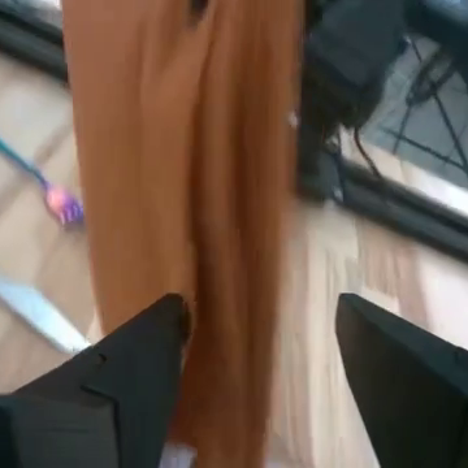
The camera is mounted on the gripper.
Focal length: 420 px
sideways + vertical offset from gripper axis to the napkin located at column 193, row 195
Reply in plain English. Move 1.7 cm left and 2.7 cm up.
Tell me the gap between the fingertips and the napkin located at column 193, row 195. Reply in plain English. Looks like 3.4 cm.
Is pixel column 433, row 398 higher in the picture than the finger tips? No.
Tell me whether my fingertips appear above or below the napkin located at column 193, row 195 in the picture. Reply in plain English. The fingertips appear below the napkin located at column 193, row 195 in the picture.
